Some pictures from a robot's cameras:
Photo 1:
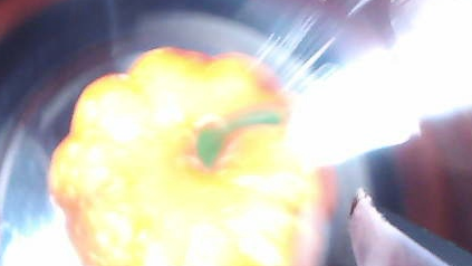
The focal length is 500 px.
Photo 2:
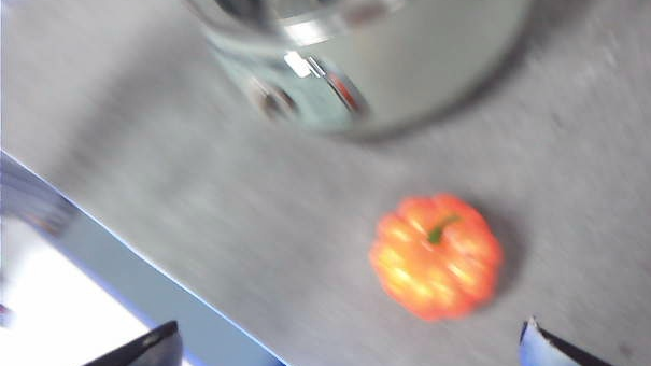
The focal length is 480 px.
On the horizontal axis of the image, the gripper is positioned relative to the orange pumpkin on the left.
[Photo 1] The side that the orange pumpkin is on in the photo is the left.
